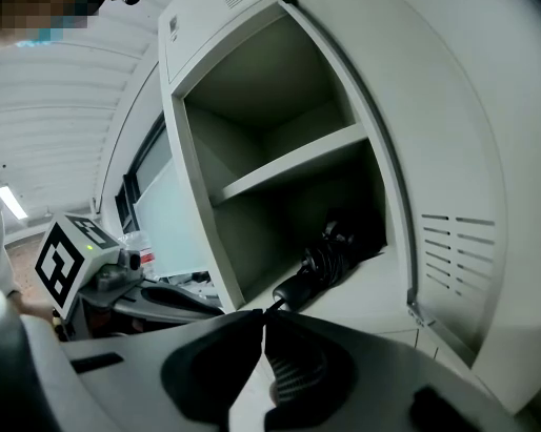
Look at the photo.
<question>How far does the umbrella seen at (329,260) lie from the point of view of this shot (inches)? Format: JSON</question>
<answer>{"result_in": 9.3}</answer>
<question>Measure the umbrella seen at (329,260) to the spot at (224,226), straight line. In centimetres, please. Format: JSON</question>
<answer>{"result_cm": 19.6}</answer>
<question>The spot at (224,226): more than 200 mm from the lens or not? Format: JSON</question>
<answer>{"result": true}</answer>
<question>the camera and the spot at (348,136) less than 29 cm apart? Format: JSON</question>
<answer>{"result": true}</answer>
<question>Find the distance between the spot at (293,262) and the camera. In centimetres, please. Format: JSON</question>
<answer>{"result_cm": 41.1}</answer>
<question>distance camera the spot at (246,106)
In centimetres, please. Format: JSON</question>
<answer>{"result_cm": 38.7}</answer>
